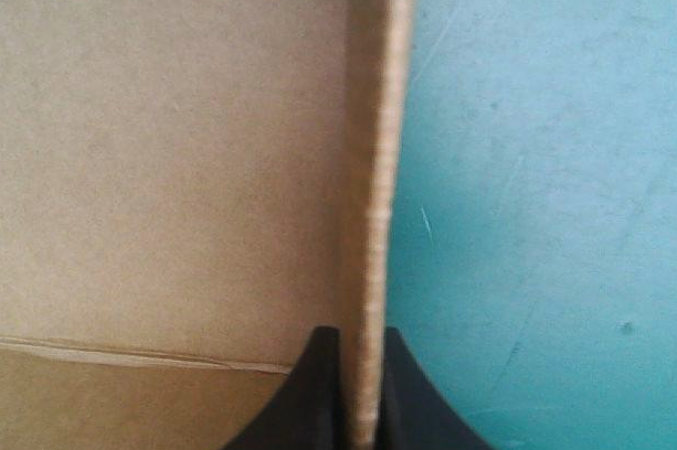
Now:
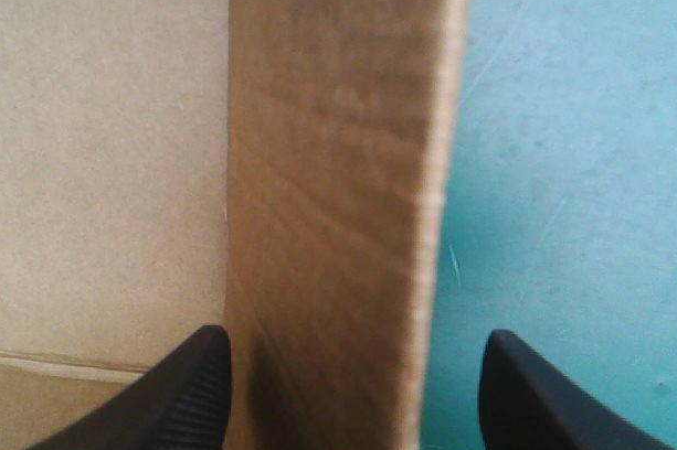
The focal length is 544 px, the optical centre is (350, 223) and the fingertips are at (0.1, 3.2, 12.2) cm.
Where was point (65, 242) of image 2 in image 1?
[71, 234]
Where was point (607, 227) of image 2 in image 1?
[563, 179]
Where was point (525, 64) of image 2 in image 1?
[475, 32]
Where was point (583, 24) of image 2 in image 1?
out of view
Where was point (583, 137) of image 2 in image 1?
[534, 96]
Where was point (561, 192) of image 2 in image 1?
[518, 149]
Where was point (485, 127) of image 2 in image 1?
[444, 93]
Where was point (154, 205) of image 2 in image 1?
[152, 199]
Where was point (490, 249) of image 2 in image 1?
[457, 207]
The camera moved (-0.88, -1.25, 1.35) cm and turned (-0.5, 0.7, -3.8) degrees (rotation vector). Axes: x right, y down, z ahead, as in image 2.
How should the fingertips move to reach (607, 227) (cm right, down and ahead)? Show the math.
In image 1: (563, 179)
Lens distortion: small
Corrected for the turn = (563, 179) rotated by (0.5, -0.7, 3.8) degrees = (558, 188)
Shift in x = 558 - 607 = -49 px
Pixels from centre = 558 - 350 = 208 px
Depth = (focal length * move right - pixels from centre * move ahead) / shift = (544 * (-0.88) - 208 * 1.35) / (-49) = (-478.72 - 280.8) / (-49) = -759.52 / (-49) = 15.5 cm
Right of the camera = (x - centre x) * depth / focal length = (607 - 350) * 15.5 / 544 = 7.3 cm
Down from the camera = (y - centre y) * depth / focal length = (227 - 223) * 15.5 / 544 = 0.1 cm
Offset = (right, down, depth) - fingertips = (7.3, 0.1, 15.5) - (0.1, 3.2, 12.2) = (7.2, -3.1, 3.3) cm
Would closing now pinch that exact spot? no
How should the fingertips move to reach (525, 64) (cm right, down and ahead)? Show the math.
In image 1: (475, 32)
Lens distortion: small
Corrected for the turn = (475, 32) rotated by (0.5, -0.7, 3.8) degrees = (481, 36)
Shift in x = 481 - 525 = -44 px
Pixels from centre = 481 - 350 = 131 px
Depth = (focal length * move right - pixels from centre * move ahead) / shift = (544 * (-0.88) - 131 * 1.35) / (-44) = (-478.72 - 176.85) / (-44) = -655.57 / (-44) = 14.9 cm
Right of the camera = (x - centre x) * depth / focal length = (525 - 350) * 14.9 / 544 = 4.8 cm
Down from the camera = (y - centre y) * depth / focal length = (64 - 223) * 14.9 / 544 = -4.4 cm
Offset = (right, down, depth) - fingertips = (4.8, -4.4, 14.9) - (0.1, 3.2, 12.2) = (4.7, -7.6, 2.7) cm
Would closing now pinch that exact spot? no
